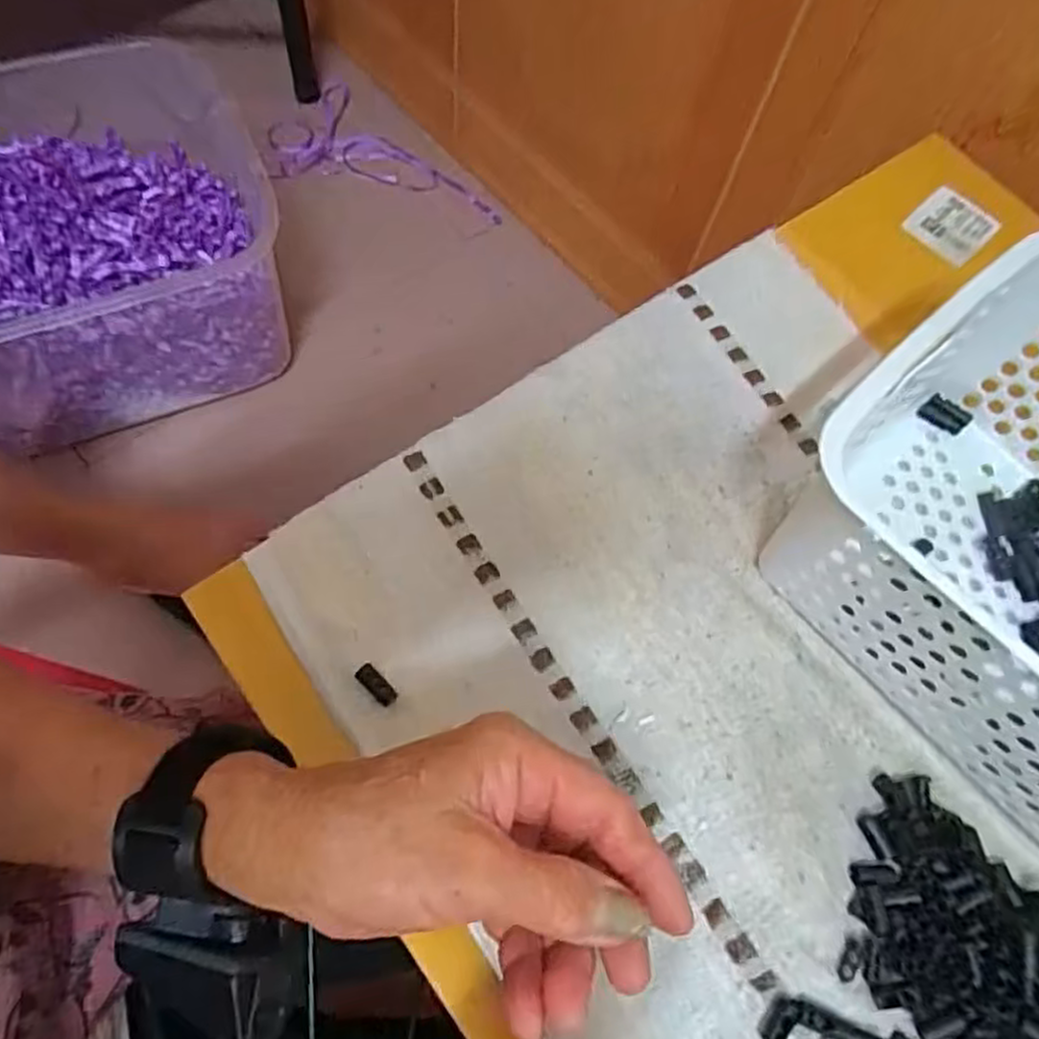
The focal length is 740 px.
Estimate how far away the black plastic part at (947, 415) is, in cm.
43.3
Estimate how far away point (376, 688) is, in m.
0.341
